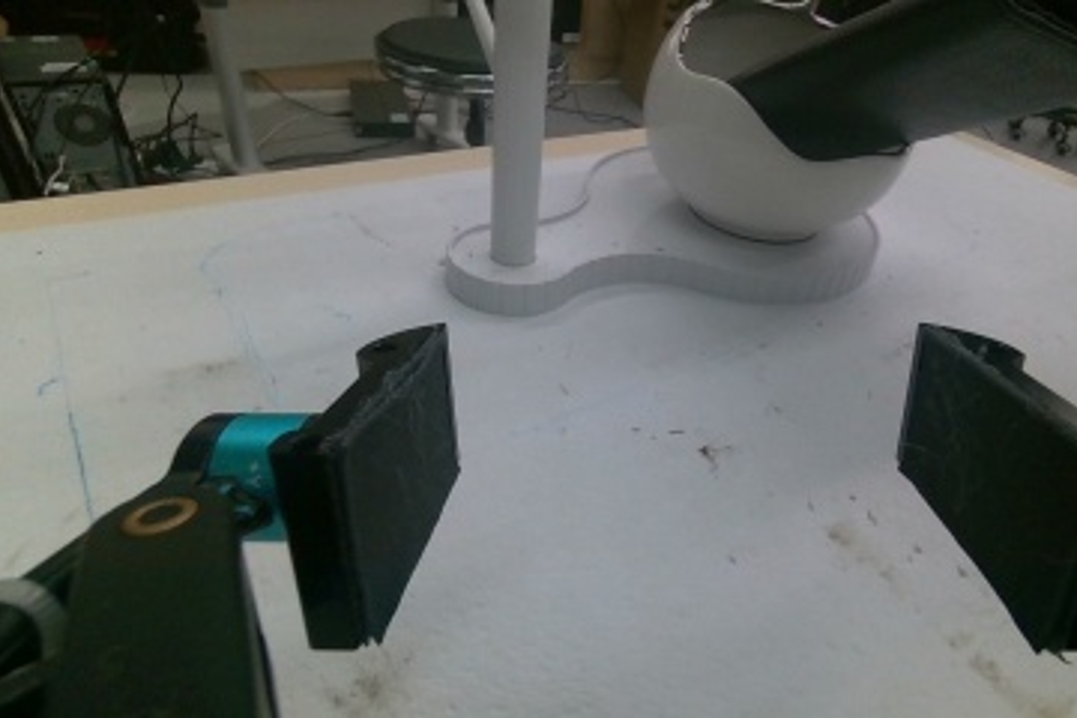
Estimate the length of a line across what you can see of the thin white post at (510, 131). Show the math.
Real span: about 2.0 cm
Endpoints: (492, 130), (542, 134)
Span in the image = sqrt((542 - 492)^2 + (134 - 130)^2) = 50 px
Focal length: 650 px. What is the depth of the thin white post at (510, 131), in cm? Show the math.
Depth = focal length * real span / span in the image = 650 * 2.0 / 50 = 26.0 cm
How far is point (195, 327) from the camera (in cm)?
24.6
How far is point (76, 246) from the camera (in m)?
0.275
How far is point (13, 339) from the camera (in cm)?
22.7
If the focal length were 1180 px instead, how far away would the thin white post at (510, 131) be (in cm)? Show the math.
Depth = focal length * real span / span in the image = 1180 * 2.0 / 50 = 47.2 cm
